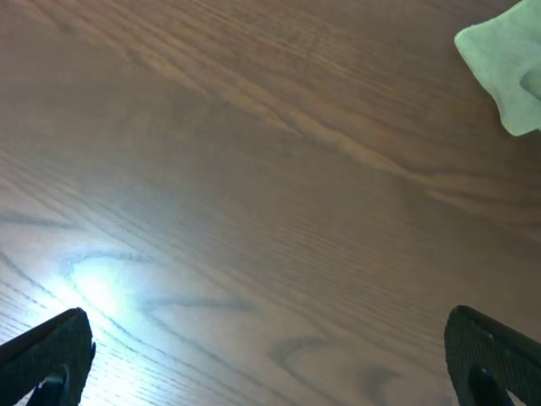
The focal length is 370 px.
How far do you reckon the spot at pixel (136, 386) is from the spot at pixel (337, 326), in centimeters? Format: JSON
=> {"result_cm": 21.1}
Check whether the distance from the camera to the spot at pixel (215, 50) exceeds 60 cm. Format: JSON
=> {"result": false}
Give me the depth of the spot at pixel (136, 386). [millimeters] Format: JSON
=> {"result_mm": 363}
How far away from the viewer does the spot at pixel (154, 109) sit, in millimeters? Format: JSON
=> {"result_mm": 383}
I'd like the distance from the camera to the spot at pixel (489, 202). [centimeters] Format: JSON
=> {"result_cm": 38.3}
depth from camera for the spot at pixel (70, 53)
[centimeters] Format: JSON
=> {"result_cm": 38.5}
